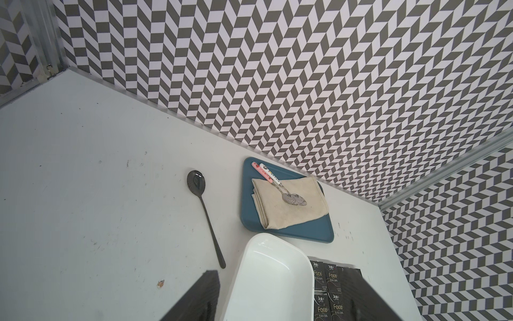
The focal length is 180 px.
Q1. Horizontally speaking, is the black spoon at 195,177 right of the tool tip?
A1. no

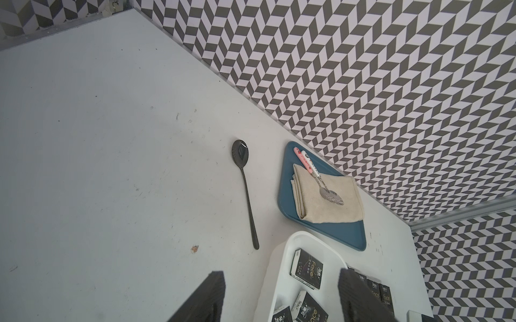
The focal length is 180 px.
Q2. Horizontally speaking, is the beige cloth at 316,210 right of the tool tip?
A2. yes

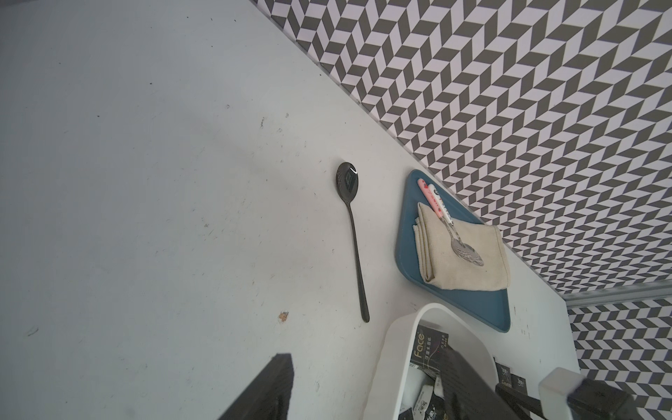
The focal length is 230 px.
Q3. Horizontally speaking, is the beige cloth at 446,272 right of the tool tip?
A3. yes

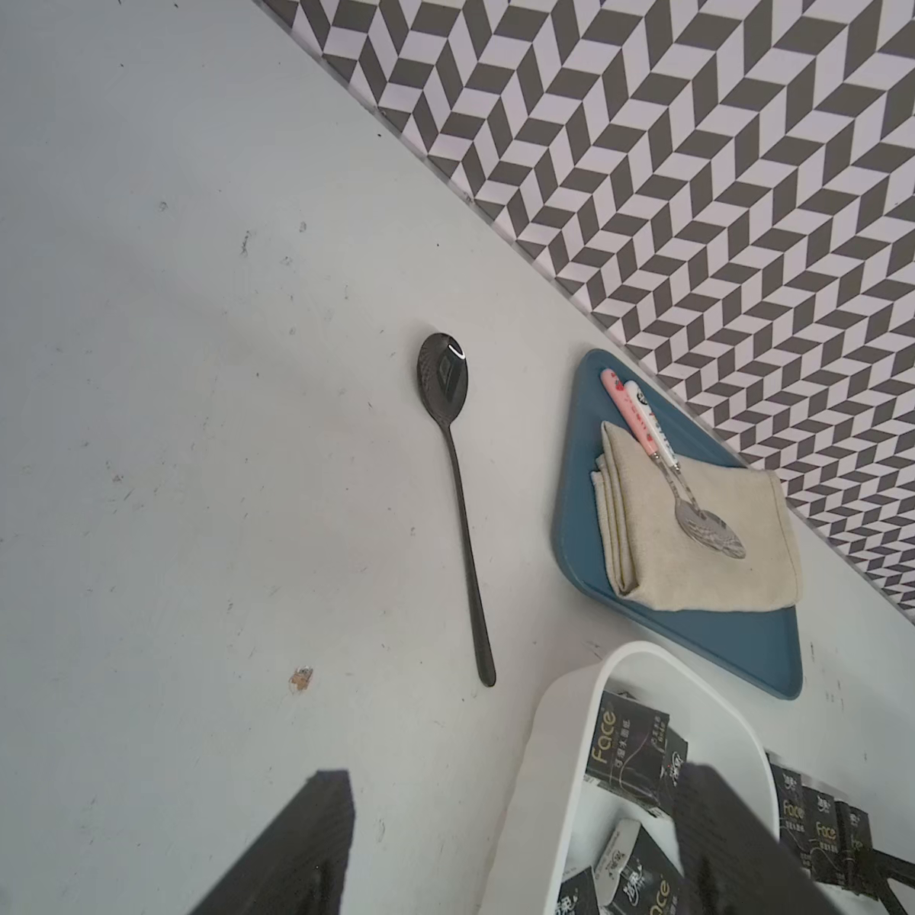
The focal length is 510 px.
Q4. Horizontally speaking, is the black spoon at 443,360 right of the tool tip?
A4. no

